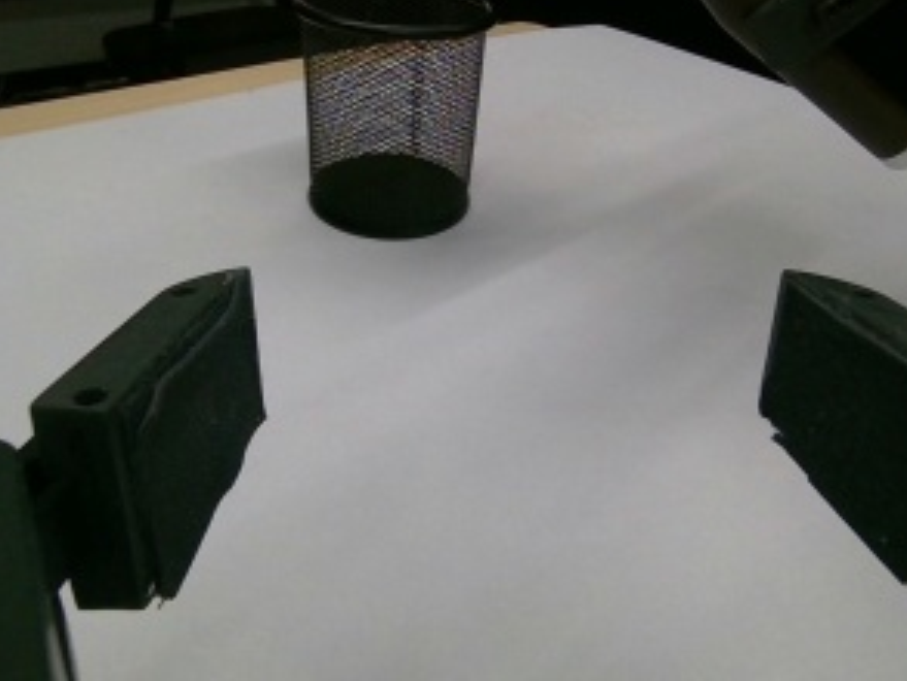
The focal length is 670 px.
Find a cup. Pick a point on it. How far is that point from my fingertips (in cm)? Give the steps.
Where the fingertips would meet: pixel (530, 321), depth ≈ 11.2 cm
Cup: pixel (394, 29), depth ≈ 26.1 cm
Ahead = object depth - fingertip depth = 26.1 - 11.2 = 14.9 cm
Right of the fingertips ≈ -3.9 cm
Down from the fingertips ≈ -11.1 cm
Straight-line distance = √(ahead² + right² + down²) = √(14.9² + (-3.9)² + (-11.1)²) = 19.0 cm
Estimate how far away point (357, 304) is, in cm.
28.2
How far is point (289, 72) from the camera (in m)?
0.554
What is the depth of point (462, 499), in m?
0.209
